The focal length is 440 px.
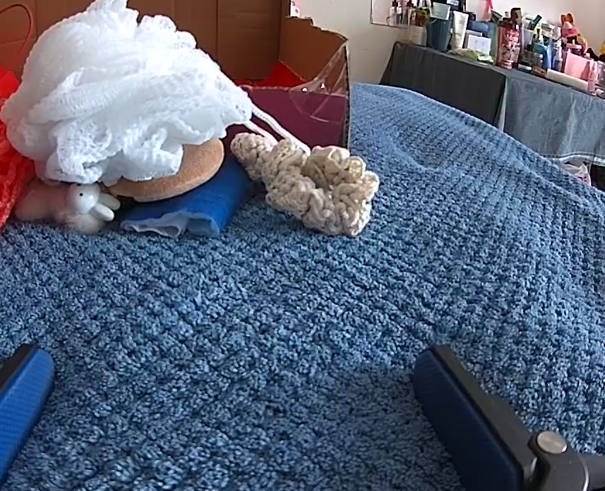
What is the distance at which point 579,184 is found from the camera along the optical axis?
277 mm

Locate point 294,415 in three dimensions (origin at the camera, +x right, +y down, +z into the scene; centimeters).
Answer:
(-0.1, 3.9, 9.5)

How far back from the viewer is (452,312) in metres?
0.14

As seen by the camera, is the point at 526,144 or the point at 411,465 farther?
the point at 526,144

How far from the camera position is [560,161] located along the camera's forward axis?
99.7 cm

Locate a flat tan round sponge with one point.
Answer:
(174, 172)

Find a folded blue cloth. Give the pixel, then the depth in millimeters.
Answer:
(191,207), 160 millimeters

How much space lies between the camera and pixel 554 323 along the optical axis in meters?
0.13

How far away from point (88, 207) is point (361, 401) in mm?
129

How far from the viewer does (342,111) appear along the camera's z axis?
23.1 centimetres

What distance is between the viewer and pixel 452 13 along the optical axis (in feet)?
4.19

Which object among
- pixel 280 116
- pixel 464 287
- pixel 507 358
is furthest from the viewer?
pixel 280 116

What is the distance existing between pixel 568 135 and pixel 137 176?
1.17 meters

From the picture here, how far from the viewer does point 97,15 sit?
0.13 metres

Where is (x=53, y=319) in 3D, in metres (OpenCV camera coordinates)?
(-0.074, 0.023, 0.113)

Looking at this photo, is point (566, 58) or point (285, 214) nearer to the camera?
point (285, 214)

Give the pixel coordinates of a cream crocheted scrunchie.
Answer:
(318, 183)

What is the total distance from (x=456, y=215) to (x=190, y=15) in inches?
14.40

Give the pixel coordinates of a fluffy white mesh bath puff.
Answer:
(121, 98)

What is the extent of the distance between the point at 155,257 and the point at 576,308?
0.529ft

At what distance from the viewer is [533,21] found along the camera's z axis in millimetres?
1318
